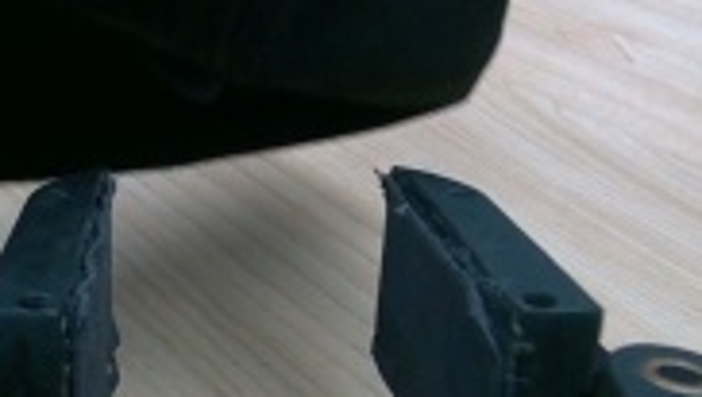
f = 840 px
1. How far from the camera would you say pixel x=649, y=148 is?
307 mm.
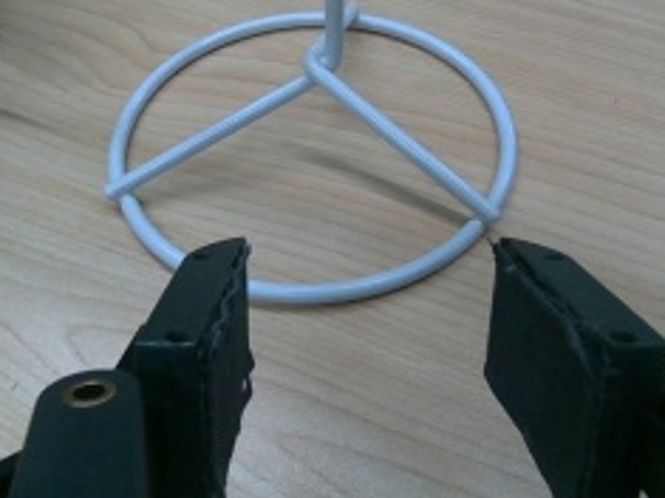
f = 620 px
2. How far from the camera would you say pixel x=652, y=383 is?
70 mm.
